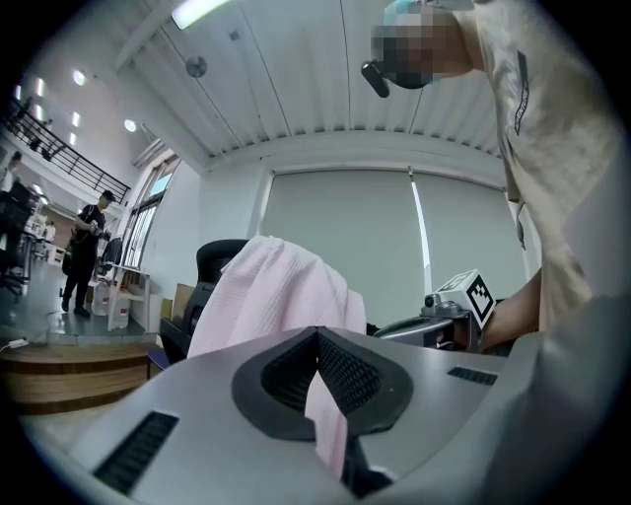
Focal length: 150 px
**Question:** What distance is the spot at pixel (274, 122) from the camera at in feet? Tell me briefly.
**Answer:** Looks like 4.6 ft.

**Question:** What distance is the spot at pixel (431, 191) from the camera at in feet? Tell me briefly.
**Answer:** Looks like 4.7 ft.

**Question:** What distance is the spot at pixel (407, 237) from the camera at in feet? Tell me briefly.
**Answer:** Looks like 4.4 ft.

